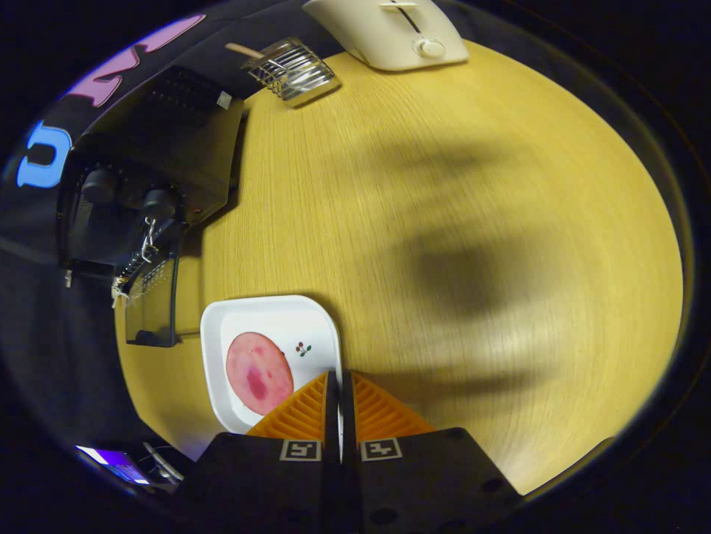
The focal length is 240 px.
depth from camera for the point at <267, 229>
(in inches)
About 7.5 inches

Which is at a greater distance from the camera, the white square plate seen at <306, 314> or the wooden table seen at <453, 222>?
The white square plate

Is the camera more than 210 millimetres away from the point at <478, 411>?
No

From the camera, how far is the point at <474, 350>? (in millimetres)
About 123 millimetres

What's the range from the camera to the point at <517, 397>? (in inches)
About 4.1 inches

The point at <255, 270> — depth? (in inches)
About 7.5 inches

